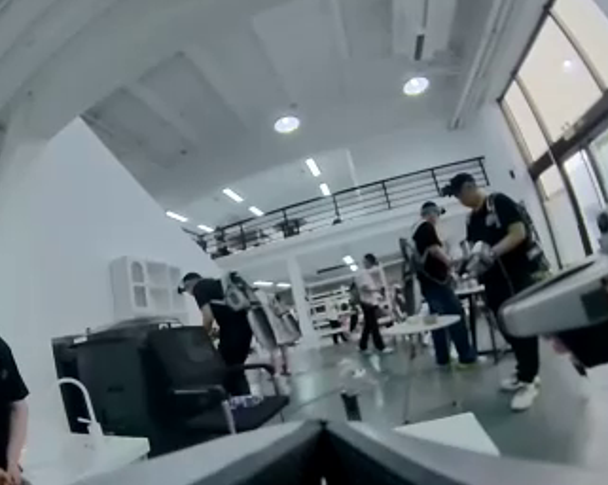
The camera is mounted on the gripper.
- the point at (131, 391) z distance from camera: 1.29 metres.
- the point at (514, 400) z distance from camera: 1.37 metres.
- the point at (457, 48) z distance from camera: 4.69 metres.
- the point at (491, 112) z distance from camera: 5.24 metres.
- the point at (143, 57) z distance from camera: 1.34 metres.
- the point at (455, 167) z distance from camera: 6.11 metres.
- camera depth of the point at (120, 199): 3.27 metres.
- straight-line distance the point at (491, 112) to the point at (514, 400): 5.99 metres.
